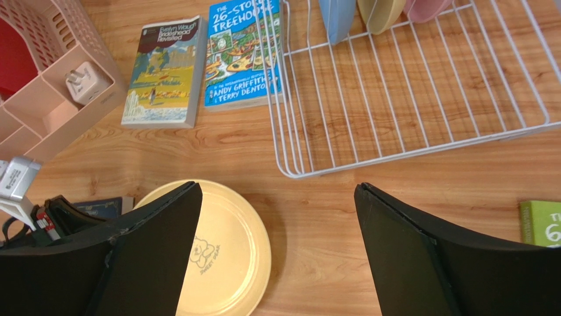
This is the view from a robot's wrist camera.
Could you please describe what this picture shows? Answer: Two dark gripper fingers reach over a brown table holding a couple of books, a white wire rack with colourful dishes, a cream-coloured round plate and a pink container.
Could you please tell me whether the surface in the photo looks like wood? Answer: Yes, the surface has a brown wood-like look.
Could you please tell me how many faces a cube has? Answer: A cube has six faces.
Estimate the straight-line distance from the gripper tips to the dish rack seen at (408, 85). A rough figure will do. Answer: I estimate 34 centimetres.
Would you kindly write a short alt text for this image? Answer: A robot gripper's view of a tabletop with paperback books, a white wire rack, a pale round plate and a pink basket.
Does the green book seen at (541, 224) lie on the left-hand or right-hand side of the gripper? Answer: Right, no doubt.
